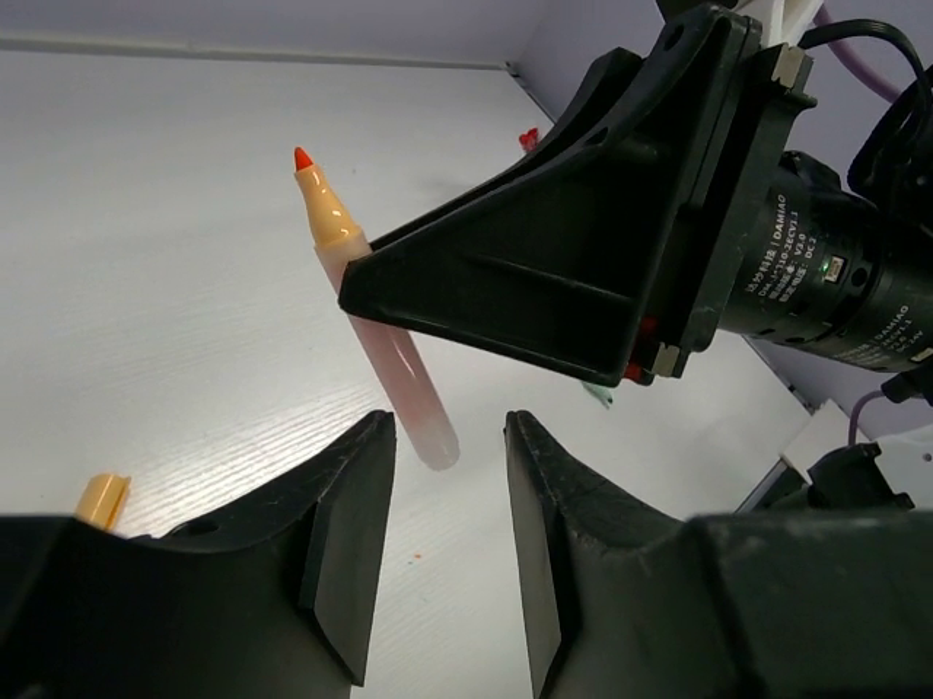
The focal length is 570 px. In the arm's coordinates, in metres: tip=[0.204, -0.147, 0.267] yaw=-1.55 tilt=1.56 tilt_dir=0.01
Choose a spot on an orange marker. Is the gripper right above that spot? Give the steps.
Orange marker: at (338, 236)
Spot straight below the gripper: (273, 635)
Offset right in the image ≈ -0.038 m, ignoring height (the point only appears right of the landing spot because of the viewpoint)
Offset up in the image ≈ 0.049 m
Image right, in the arm's axes = (cos(yaw), sin(yaw)) = (cos(-1.55), sin(-1.55)) = (0.021, -1.000)
Image up, in the arm's axes = (-sin(yaw), cos(yaw)) = (1.000, 0.021)
Move = offset right · image right + offset up · image up = -0.038 · (0.021, -1.000) + 0.049 · (1.000, 0.021) = (0.048, 0.039) m
Target = tip + move = (0.204, -0.147) + (0.048, 0.039) = (0.252, -0.108) m
Length of the move = √(0.048² + 0.039²) = 0.062 m
Lined up (within 0.02 m)? 0.062 ≥ 0.02, so no
